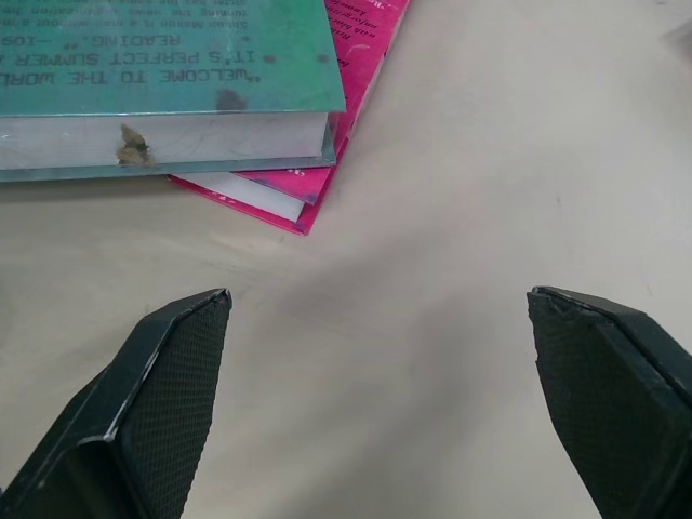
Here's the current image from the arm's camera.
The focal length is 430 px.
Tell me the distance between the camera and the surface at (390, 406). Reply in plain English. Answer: Around 13.1 cm.
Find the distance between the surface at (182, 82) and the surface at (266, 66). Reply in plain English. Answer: The distance is about 2.7 cm.
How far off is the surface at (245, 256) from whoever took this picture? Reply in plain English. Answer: It's 14.9 cm away.
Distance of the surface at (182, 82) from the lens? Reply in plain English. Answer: It's roughly 12.7 cm from the lens.
